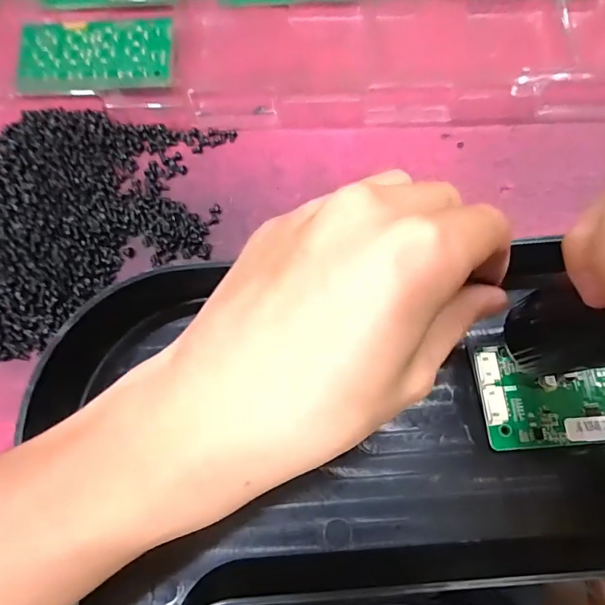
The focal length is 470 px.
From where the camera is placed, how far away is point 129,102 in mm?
284

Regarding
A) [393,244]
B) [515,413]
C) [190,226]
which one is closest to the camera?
[393,244]

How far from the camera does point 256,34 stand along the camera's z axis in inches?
11.79

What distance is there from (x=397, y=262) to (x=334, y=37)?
235 millimetres

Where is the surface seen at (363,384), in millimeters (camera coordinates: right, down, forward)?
(17, 22, 126)

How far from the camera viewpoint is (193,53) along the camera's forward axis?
0.961 feet

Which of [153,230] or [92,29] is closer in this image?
[153,230]

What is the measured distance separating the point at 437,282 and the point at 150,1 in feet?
0.95

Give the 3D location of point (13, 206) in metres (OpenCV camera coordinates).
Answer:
(-0.149, -0.049, 0.251)

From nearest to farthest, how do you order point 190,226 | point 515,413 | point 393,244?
point 393,244, point 515,413, point 190,226

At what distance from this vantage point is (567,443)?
20.7 cm

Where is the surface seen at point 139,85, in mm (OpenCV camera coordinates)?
(-96, -128, 286)

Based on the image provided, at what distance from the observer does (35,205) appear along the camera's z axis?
0.831 feet

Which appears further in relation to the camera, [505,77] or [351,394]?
[505,77]

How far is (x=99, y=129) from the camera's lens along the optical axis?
27.5 centimetres

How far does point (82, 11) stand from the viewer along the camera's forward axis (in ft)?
1.00

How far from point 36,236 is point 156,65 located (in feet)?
0.41

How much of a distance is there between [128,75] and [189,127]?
49 mm

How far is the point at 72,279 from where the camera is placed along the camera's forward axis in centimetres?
24.5

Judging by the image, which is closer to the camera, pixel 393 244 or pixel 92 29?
pixel 393 244

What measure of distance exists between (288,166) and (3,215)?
151mm

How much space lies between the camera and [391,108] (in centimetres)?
27.2

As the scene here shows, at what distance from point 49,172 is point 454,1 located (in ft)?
0.88
